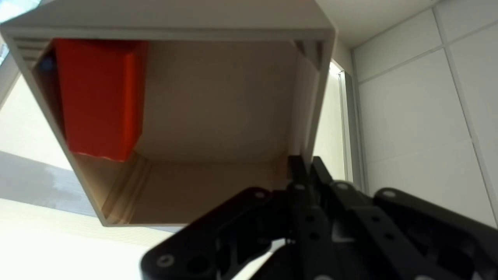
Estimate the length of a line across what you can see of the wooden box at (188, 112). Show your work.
True span ~ 13.1 cm
Edge pixels: (43, 112), (319, 112)
Apparent span = 319 - 43 = 276 px
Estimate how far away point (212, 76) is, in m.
0.20
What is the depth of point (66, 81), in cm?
13.4
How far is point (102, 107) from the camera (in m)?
0.14
